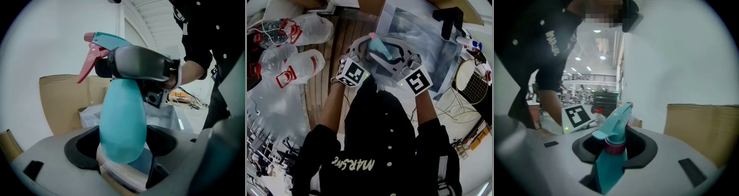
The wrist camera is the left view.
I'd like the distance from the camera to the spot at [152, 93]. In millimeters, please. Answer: approx. 118 millimeters
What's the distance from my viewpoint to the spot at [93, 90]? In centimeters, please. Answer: approx. 37.7 centimeters
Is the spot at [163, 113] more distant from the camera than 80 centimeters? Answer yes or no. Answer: no
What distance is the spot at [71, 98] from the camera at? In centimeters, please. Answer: approx. 27.3 centimeters
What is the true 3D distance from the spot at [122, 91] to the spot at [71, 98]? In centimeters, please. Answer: approx. 35.9 centimeters
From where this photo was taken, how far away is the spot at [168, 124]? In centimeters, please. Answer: approx. 32.3 centimeters
